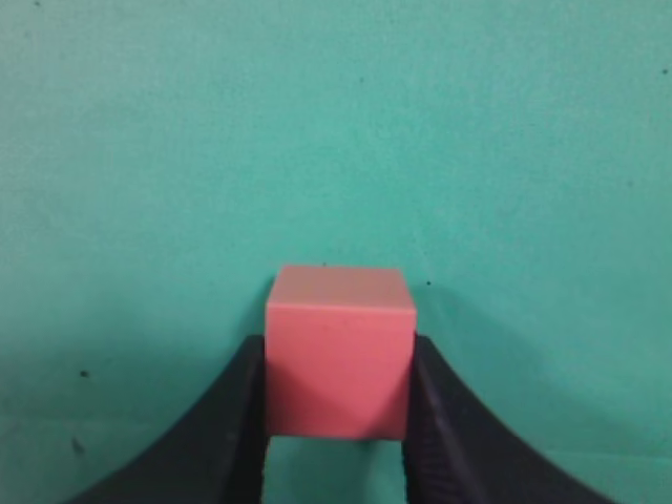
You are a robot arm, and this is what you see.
nearer of the point at (403, 228) and the cube seen at (338, 351): cube seen at (338, 351)
real distance the cube seen at (338, 351) to the point at (622, 69) (millimeters): 106
depth at the point at (613, 275) (millimeters): 143
viewer distance to the point at (622, 69) (millimeters): 139
the point at (209, 296) depth (millimeters): 142
sensor-to-point at (465, 159) distance (millimeters): 140
estimated depth of the point at (96, 235) (millimeters): 140
